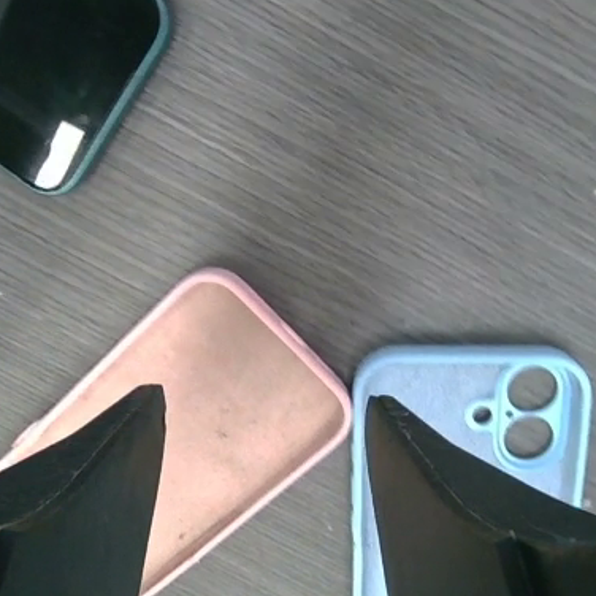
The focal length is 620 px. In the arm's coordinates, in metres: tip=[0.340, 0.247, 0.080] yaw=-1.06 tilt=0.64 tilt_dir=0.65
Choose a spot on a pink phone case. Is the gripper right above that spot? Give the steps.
Pink phone case: pixel (259, 411)
Spot straight below the gripper: (281, 345)
Gap right in the picture ≈ -0.008 m
Gap up in the picture ≈ -0.025 m
Picture right, in the arm's axes = (cos(yaw), sin(yaw)) = (cos(-1.06), sin(-1.06)) = (0.489, -0.872)
Picture up, in the arm's axes = (-sin(yaw), cos(yaw)) = (0.872, 0.489)
Move = gap right × picture right + gap up × picture up = -0.008 × (0.489, -0.872) + (-0.025) × (0.872, 0.489) = (-0.026, -0.005) m
New position = tip + move = (0.340, 0.247) + (-0.026, -0.005) = (0.314, 0.242) m
Length of the move = √((-0.026)² + (-0.005)²) = 0.026 m
Lined up (within 0.02 m)? 0.026 ≥ 0.02, so no
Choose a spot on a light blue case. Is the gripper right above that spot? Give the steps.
Light blue case: pixel (452, 387)
Spot straight below the gripper: (281, 345)
Gap right in the picture ≈ 0.057 m
Gap up in the picture ≈ -0.013 m
Picture right, in the arm's axes = (cos(yaw), sin(yaw)) = (cos(-1.06), sin(-1.06)) = (0.489, -0.872)
Picture up, in the arm's axes = (-sin(yaw), cos(yaw)) = (0.872, 0.489)
Move = gap right × picture right + gap up × picture up = 0.057 × (0.489, -0.872) + (-0.013) × (0.872, 0.489) = (0.017, -0.056) m
New position = tip + move = (0.340, 0.247) + (0.017, -0.056) = (0.357, 0.191) m
Length of the move = √(0.017² + (-0.056)²) = 0.059 m
Lined up (within 0.02 m)? 0.059 ≥ 0.02, so no
